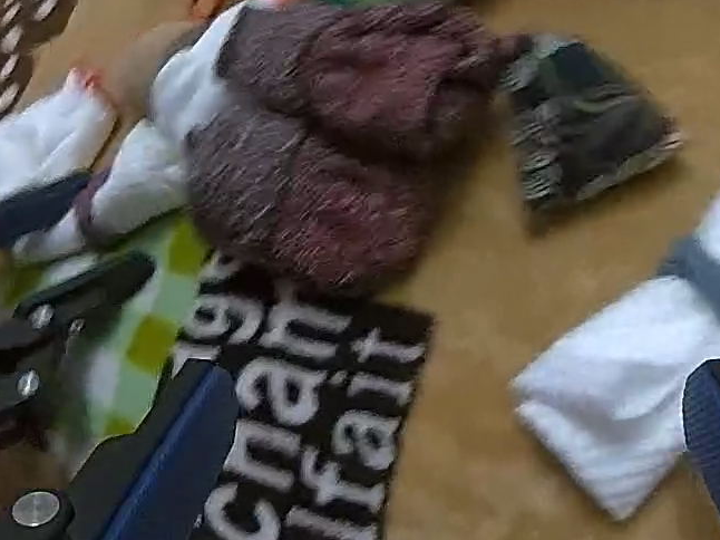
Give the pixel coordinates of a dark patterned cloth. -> (x=584, y=125)
